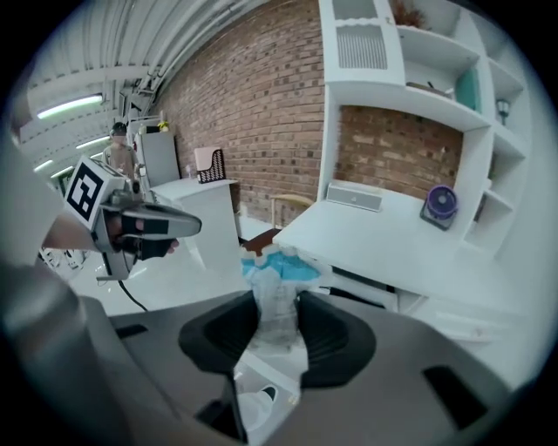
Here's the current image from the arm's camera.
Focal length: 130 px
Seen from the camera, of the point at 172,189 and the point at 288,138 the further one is the point at 172,189.
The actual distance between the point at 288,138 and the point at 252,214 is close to 774 mm.
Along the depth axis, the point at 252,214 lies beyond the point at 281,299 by 1218 mm.
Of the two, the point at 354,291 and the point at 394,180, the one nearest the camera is the point at 354,291.
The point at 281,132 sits 826 mm from the camera.
